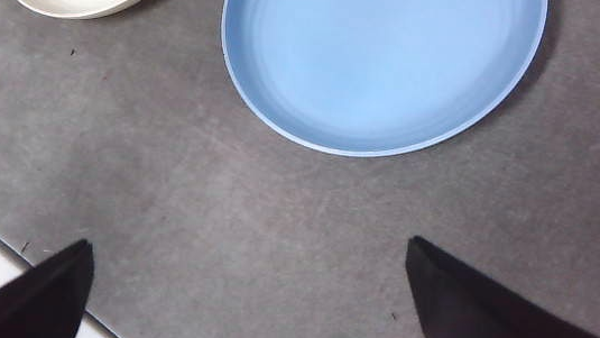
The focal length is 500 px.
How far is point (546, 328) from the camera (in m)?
0.081
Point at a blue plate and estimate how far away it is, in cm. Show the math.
Location: (387, 5)
Edges: (223, 13), (545, 13)
Size in pixels = 545 − 223 = 322 px
Actual size ≈ 19.8 cm
Distance from the camera = focal length × actual size ÷ size in pixels = 500 × 19.8 ÷ 322 = 30.7 cm
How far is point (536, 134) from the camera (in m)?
0.293
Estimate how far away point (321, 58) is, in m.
0.343
